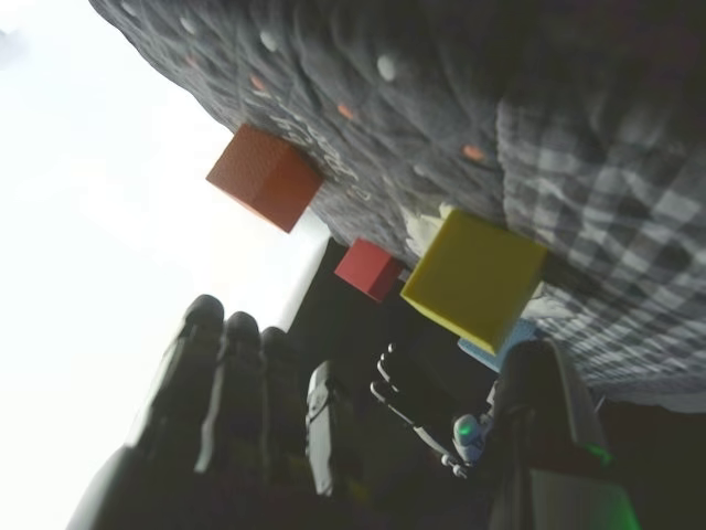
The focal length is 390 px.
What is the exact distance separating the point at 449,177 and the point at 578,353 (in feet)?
0.77

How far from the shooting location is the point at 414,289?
0.630 feet

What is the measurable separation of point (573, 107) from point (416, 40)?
0.05m

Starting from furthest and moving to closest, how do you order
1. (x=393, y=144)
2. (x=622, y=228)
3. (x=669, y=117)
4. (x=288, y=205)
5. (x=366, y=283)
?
1. (x=366, y=283)
2. (x=288, y=205)
3. (x=393, y=144)
4. (x=622, y=228)
5. (x=669, y=117)

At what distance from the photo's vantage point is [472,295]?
0.18 meters

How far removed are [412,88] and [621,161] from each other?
6.7 centimetres

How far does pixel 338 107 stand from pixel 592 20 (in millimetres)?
106

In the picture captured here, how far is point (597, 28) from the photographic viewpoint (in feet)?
0.28

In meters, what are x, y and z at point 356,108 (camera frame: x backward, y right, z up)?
(-0.157, -0.002, 0.079)

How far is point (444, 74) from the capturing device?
0.362 ft

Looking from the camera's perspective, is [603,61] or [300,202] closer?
[603,61]

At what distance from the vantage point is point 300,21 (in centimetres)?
13.4

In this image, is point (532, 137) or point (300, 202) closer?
point (532, 137)

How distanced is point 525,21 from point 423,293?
0.388 feet

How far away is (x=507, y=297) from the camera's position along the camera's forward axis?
17.7cm

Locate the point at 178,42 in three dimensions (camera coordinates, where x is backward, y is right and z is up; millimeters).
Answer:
(-212, -106, 149)

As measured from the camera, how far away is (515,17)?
9.4 cm

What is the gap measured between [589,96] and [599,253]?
0.232 ft

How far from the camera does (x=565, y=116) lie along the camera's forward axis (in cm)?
9.7

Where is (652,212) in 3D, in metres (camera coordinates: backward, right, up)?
(-0.106, 0.084, 0.025)

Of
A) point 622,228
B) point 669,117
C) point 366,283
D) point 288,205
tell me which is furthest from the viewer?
point 366,283

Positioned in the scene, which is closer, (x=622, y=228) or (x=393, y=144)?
(x=622, y=228)

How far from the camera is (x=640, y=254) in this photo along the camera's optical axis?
12.8 cm
